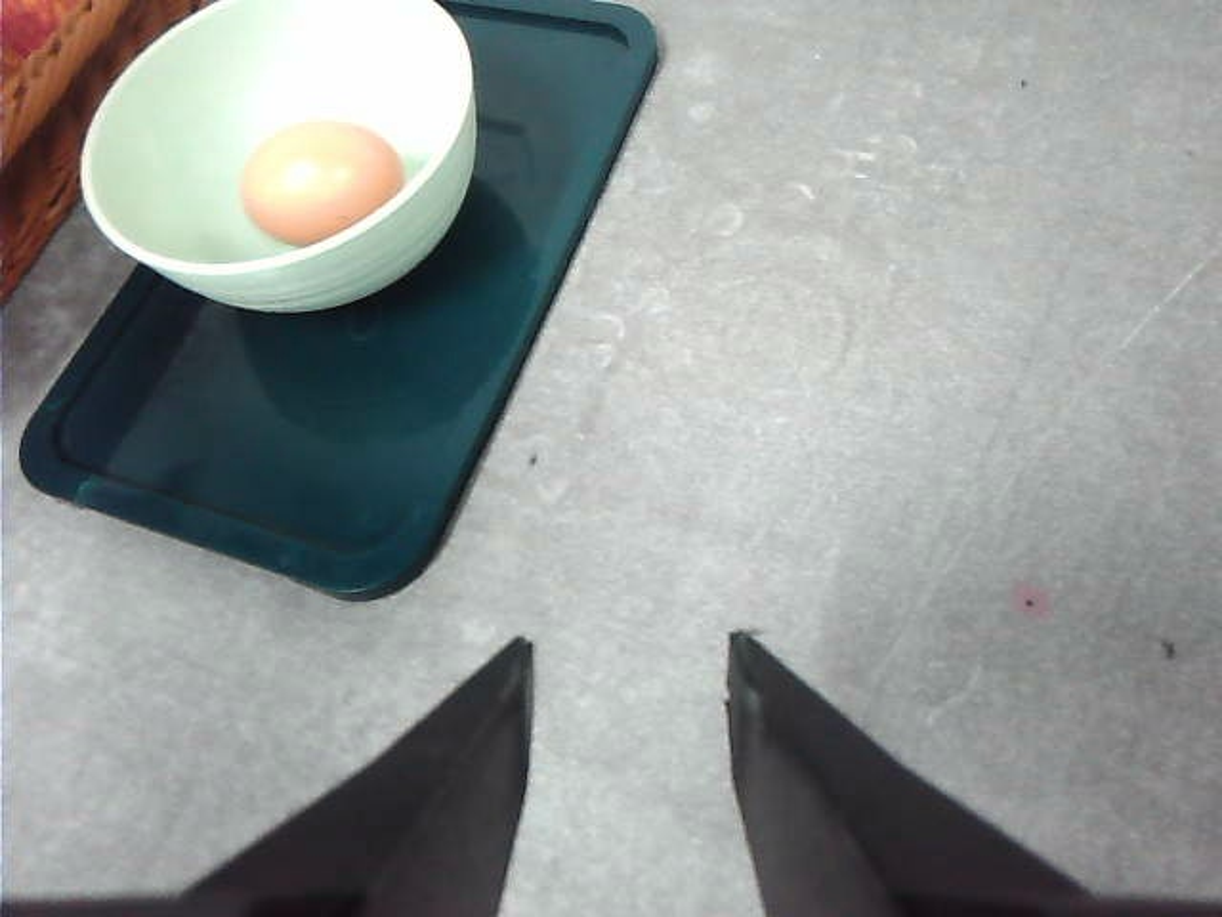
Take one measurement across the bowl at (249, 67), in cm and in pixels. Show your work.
Physical size ~ 12.8 cm
Edge pixels: (83, 155), (474, 155)
Size in the image = 474 - 83 = 391 px
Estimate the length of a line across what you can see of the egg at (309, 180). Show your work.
Physical size ~ 5.4 cm
Edge pixels: (247, 212), (387, 142)
Size in the image = sqrt((387 - 247)**2 + (212 - 142)**2) = 157 px
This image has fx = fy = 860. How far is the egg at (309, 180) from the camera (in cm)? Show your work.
Distance from the camera = focal length * physical size / size in the image = 860 * 5.4 / 157 = 29.6 cm
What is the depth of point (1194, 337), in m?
0.28
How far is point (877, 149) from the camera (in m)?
0.33
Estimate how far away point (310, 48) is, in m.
0.32
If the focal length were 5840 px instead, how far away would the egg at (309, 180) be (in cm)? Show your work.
Distance from the camera = focal length * physical size / size in the image = 5840 * 5.4 / 157 = 200.9 cm
